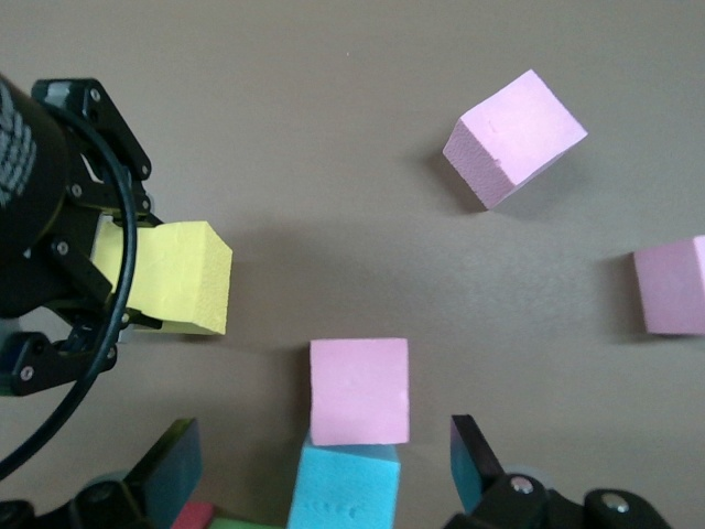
If the photo were flipped upside down, which of the pink block at (508, 138) or the blue block at (346, 489) would end up nearer the bottom edge?
The pink block.
If the camera were centred on the pink foam cube at (669, 269) and should pan to centre the blue block at (346, 489), which pan direction would be an error, left or right?
Right.
Looking from the camera, on which side of the blue block at (346, 489) would you find the pink foam cube at (669, 269), left or right?
Right.
